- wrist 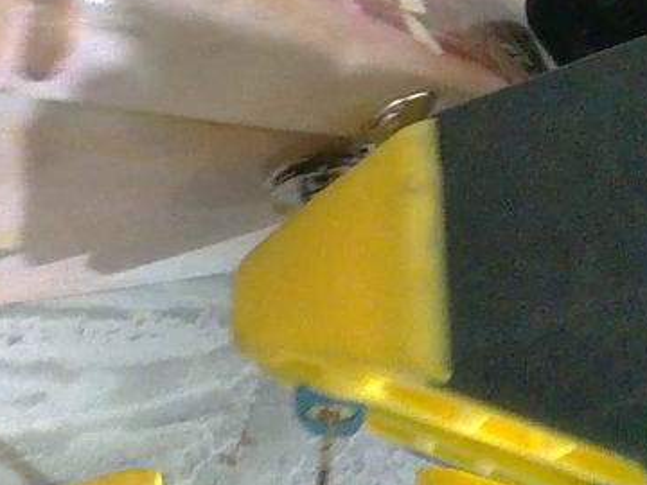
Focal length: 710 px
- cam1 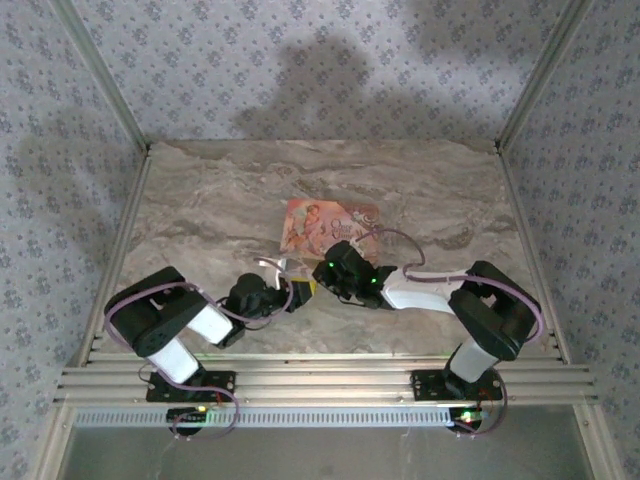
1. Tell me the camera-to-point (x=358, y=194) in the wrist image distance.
102 millimetres
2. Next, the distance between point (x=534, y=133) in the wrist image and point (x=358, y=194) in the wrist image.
25 millimetres
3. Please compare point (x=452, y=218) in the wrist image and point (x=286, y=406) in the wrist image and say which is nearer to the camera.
Point (x=452, y=218) in the wrist image
